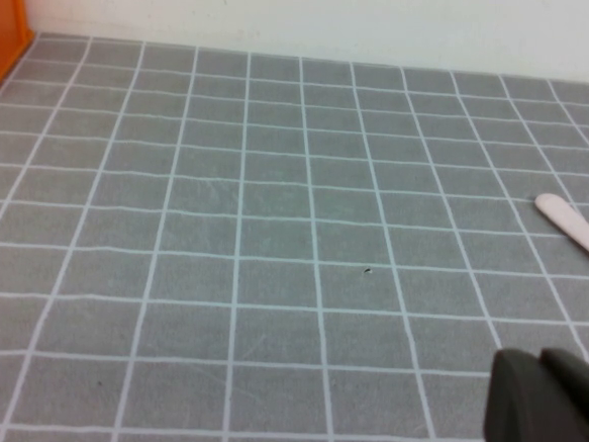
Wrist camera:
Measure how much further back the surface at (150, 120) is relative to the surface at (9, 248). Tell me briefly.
My estimate is 11.3 centimeters.
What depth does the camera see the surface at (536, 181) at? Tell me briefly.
Around 46.5 centimeters.
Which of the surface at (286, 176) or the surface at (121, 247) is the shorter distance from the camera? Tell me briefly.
The surface at (121, 247) sits closer.
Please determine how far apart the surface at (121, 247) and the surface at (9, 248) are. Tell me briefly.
Approximately 6.1 centimeters.
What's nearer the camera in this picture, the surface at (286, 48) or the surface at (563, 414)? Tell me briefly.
The surface at (563, 414).
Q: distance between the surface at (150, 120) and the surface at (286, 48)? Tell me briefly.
The distance is about 17.3 centimeters.
